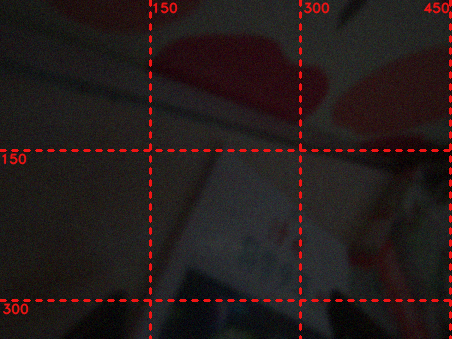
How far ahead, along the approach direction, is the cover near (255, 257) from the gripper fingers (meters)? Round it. ~0.06m
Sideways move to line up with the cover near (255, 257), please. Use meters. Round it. 0.02m to the right
